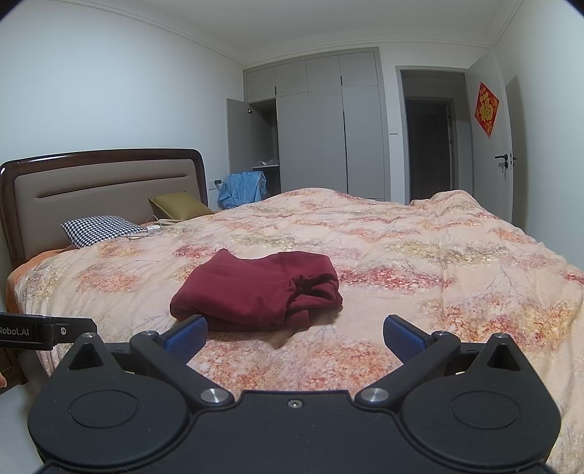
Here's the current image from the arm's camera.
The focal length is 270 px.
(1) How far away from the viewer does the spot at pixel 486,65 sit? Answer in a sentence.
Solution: The camera is separated from the spot at pixel 486,65 by 1.62m.
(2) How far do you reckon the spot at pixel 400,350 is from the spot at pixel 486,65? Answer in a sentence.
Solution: A string stretched from the spot at pixel 400,350 to the spot at pixel 486,65 would measure 2.91m.
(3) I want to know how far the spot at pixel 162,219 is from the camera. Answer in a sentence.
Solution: Measured from the camera, the spot at pixel 162,219 is 1.84m away.
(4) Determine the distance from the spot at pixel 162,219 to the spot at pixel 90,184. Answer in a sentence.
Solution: The spot at pixel 90,184 lies at a distance from the spot at pixel 162,219 of about 0.62m.
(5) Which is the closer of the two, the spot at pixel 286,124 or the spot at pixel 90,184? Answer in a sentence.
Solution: Between the spot at pixel 90,184 and the spot at pixel 286,124, the nearer to the camera turns out to be the spot at pixel 90,184.
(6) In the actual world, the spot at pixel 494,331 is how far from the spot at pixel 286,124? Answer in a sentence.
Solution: Between the spot at pixel 494,331 and the spot at pixel 286,124, the distance is 3.30m.
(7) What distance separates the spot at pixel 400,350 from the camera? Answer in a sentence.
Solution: Relative to the camera, the spot at pixel 400,350 sits at a depth of 0.11m.
